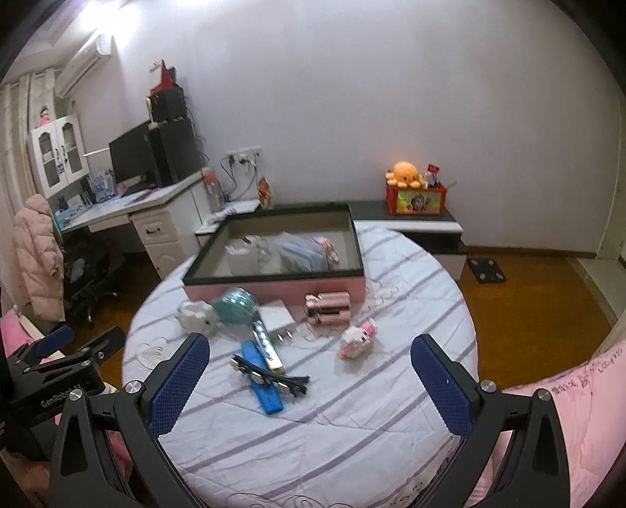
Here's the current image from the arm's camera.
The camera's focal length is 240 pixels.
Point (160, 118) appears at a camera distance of 950mm.
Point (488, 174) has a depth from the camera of 1148mm.
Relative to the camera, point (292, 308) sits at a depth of 349mm.
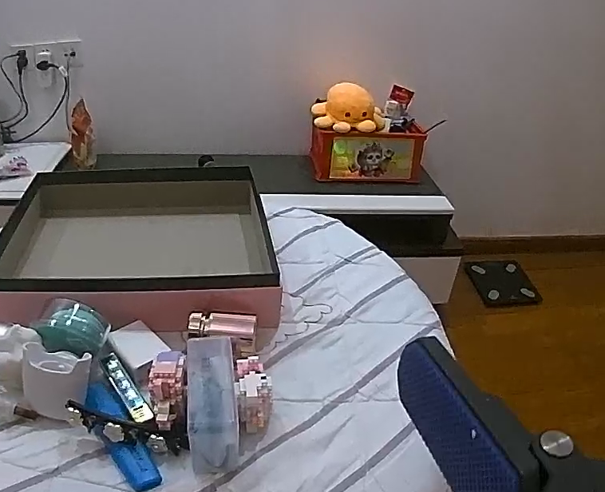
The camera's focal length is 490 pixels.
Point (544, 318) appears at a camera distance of 1603mm.
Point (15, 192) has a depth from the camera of 1166mm.
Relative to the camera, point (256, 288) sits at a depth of 423mm.
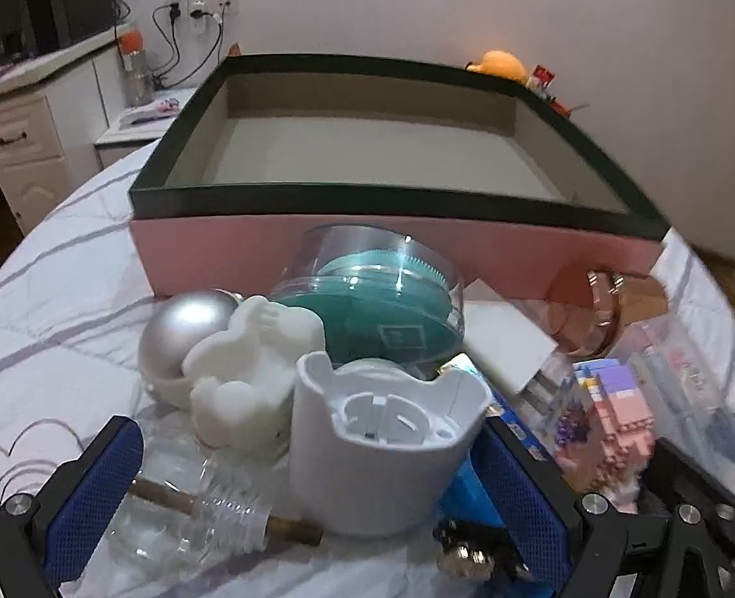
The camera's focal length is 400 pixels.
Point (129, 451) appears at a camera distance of 87mm.
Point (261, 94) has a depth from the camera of 309mm.
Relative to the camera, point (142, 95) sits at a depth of 988mm.
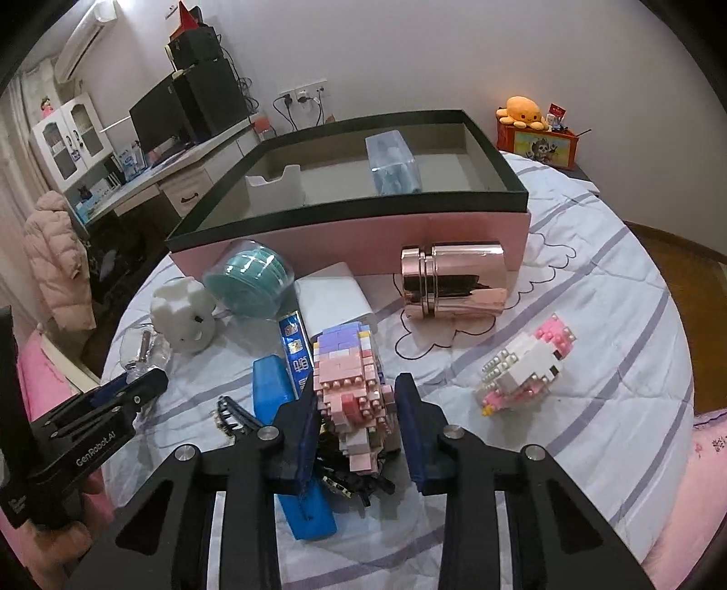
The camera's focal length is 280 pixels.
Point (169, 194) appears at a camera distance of 942mm.
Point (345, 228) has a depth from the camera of 165mm.
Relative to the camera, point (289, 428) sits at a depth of 82mm.
